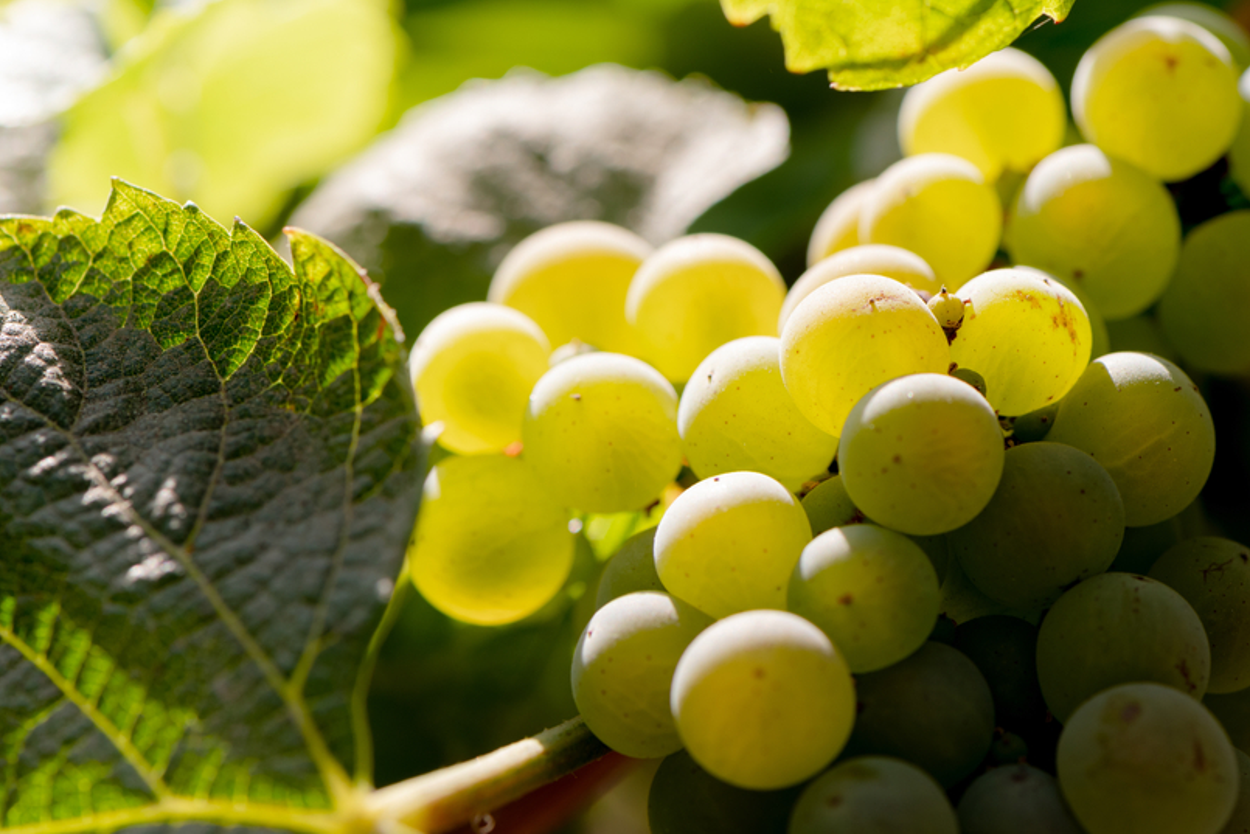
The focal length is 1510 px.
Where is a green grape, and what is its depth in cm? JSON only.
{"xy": [763, 699], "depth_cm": 11.6}
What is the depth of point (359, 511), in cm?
13.2
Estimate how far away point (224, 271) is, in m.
0.139
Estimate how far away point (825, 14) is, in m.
0.141
